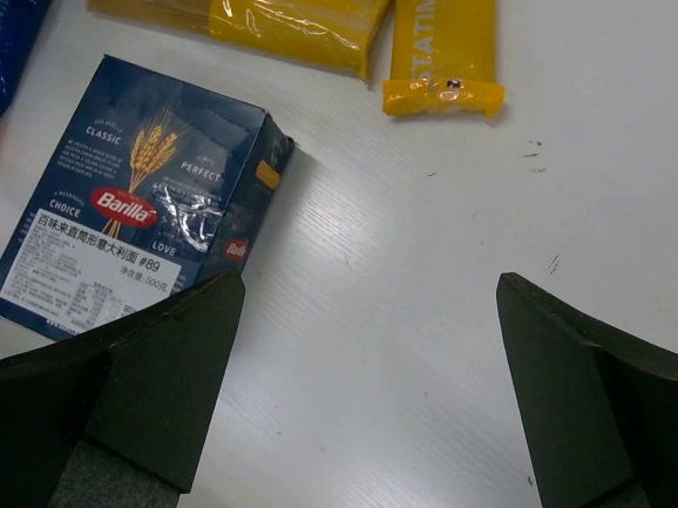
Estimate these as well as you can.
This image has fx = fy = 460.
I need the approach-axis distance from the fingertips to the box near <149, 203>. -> 12.8 centimetres
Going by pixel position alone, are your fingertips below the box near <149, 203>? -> yes
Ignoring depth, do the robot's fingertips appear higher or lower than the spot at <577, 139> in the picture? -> lower
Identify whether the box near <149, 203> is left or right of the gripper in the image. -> left
